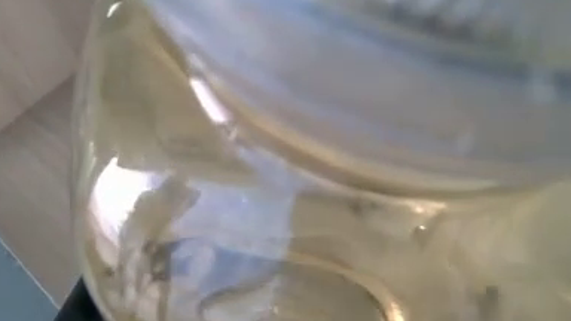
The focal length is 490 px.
**Question:** Estimate the distance that separates pixel (8, 187) and pixel (30, 135).
[1] 9.9 cm
[2] 5.3 cm
[3] 18.6 cm
**Answer:** 1

**Question:** What is the true 3D distance from pixel (20, 174) to pixel (34, 158)?
[1] 1.4 cm
[2] 2.0 cm
[3] 3.0 cm
**Answer:** 3

**Question:** Estimate the distance from the camera to pixel (34, 158).
[1] 19.5 cm
[2] 10.8 cm
[3] 35.0 cm
[4] 63.0 cm
**Answer:** 4

**Question:** What is the distance between the camera and pixel (8, 187)?
[1] 242.8 cm
[2] 120.4 cm
[3] 59.7 cm
[4] 29.6 cm
**Answer:** 3

**Question:** What's the z-distance of pixel (20, 174) from the camera?
[1] 23.5 cm
[2] 61.3 cm
[3] 37.9 cm
[4] 14.5 cm
**Answer:** 2

